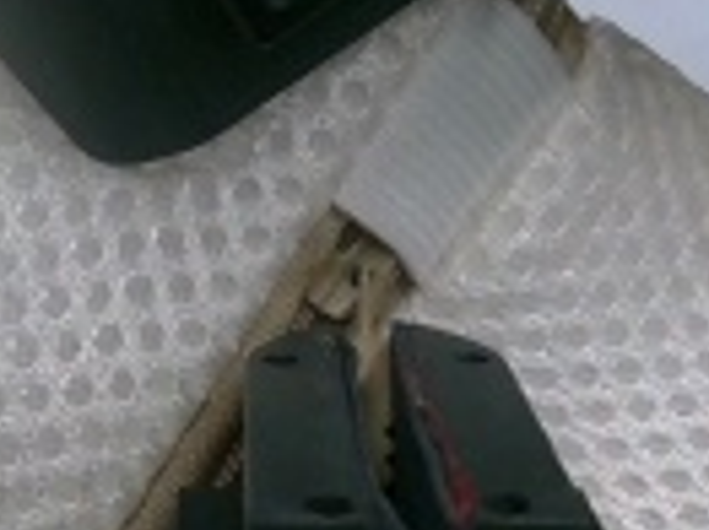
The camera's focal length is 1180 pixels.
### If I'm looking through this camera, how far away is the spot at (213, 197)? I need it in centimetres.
12.2 centimetres.

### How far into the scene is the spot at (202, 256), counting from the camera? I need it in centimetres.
12.3 centimetres.

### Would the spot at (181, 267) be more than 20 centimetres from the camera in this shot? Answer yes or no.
No.

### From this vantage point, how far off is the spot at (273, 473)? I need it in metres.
0.083 metres.

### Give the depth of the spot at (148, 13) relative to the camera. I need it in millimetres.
96 millimetres.

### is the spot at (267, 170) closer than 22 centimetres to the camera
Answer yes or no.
Yes.

